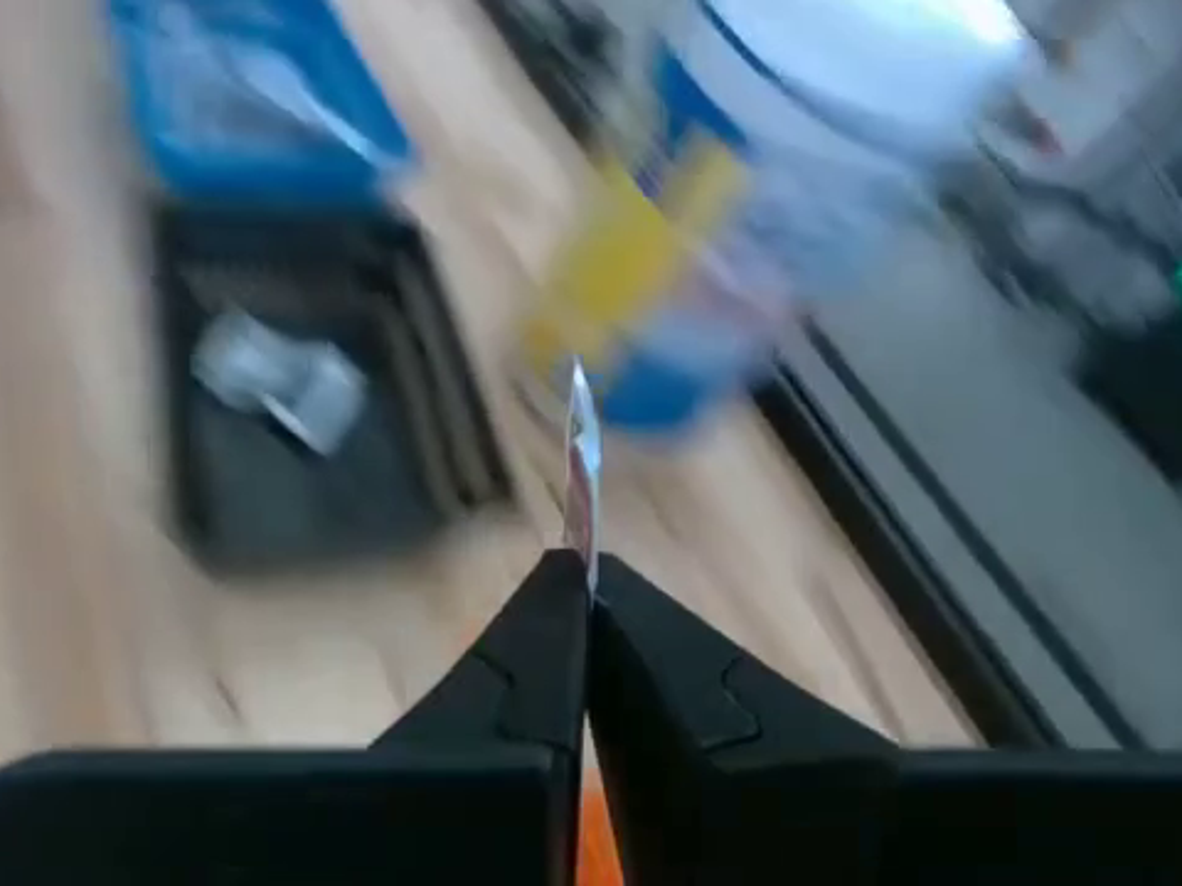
Find the distance between the black tray at <326, 274> and the camera. Tell me briefly.
Answer:
Looks like 34.8 centimeters.
How much jaw opening does the black tray at <326, 274> require? Tell me briefly.
Answer:
I'd estimate 11.5 centimeters.
